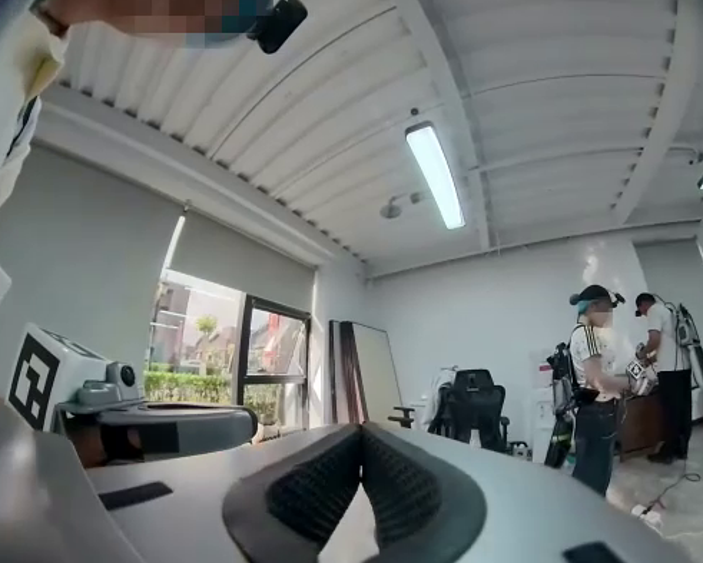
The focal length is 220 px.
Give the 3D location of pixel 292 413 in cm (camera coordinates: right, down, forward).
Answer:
(-75.5, 161.7, 234.7)

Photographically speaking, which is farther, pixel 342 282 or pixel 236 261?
pixel 342 282

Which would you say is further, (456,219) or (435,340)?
(435,340)

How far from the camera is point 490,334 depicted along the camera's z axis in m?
2.503

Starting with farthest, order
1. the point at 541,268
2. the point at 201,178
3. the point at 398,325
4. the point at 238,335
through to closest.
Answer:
the point at 398,325 > the point at 541,268 > the point at 238,335 > the point at 201,178

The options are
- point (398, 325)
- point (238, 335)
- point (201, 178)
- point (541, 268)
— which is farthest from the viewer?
point (398, 325)

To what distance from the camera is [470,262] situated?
9.883 feet

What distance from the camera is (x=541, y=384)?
1.784 meters

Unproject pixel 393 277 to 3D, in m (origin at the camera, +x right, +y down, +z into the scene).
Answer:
(0.719, -0.082, 3.726)

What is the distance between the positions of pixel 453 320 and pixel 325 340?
71.69 inches

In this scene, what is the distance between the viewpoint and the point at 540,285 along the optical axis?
2303 millimetres

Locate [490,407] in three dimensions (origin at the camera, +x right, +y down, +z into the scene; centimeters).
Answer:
(118.7, 104.2, 143.8)

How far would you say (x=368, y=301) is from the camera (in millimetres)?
3831

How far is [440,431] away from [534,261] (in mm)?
2549

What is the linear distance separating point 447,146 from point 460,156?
178 mm

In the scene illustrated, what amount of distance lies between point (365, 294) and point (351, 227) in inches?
54.23

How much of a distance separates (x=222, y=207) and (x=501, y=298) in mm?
3487

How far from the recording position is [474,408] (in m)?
1.497

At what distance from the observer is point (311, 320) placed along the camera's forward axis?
9.508ft

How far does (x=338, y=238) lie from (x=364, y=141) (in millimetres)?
1528

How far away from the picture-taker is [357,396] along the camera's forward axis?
230.4cm

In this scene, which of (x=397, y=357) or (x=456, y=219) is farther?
(x=397, y=357)

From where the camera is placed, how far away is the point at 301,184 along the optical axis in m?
2.219
